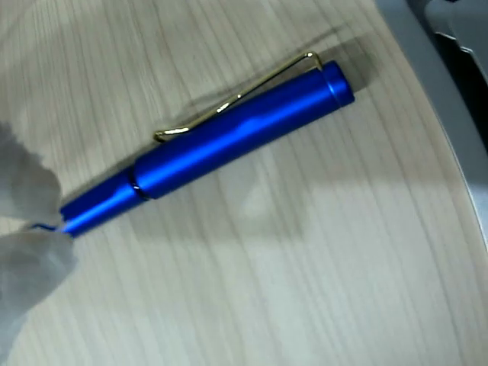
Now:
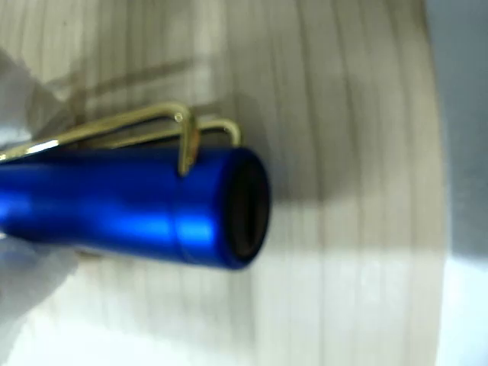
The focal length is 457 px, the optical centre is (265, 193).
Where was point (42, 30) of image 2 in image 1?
[166, 109]
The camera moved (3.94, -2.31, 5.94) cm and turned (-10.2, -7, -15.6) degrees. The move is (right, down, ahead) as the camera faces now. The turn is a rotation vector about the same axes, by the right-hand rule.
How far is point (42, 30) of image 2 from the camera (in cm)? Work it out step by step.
Match in image 1: (166, 109)
Lens distortion: too large to triangulate
Estimated depth ≈ 7.0 cm
